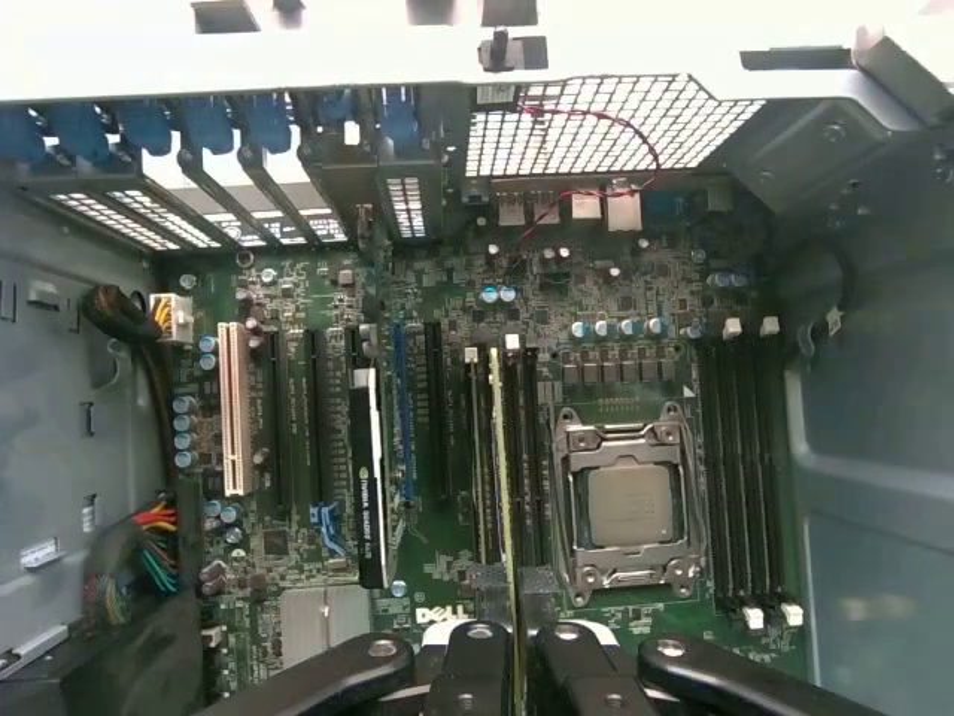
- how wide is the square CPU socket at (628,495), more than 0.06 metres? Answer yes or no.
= No.
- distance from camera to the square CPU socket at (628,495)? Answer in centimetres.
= 30.3
